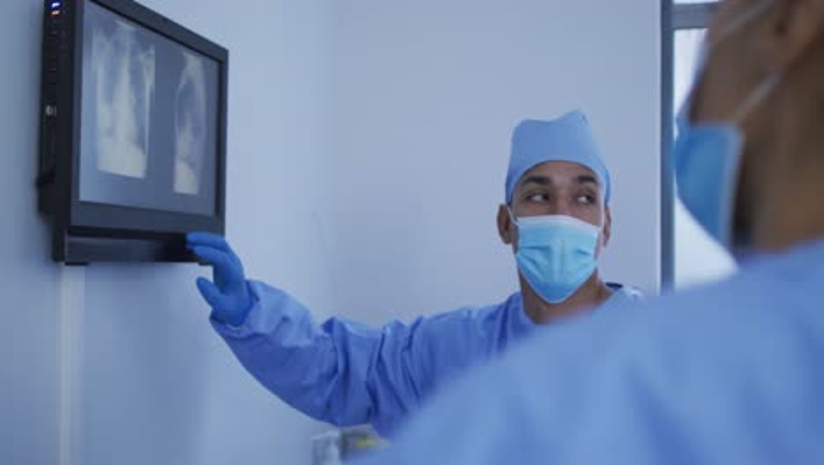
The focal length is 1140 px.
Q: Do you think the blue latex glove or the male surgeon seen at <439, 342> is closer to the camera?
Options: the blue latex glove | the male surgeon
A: the blue latex glove
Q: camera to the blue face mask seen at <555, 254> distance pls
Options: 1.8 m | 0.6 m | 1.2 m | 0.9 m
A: 1.8 m
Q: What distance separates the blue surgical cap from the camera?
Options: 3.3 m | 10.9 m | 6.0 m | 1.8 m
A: 1.8 m
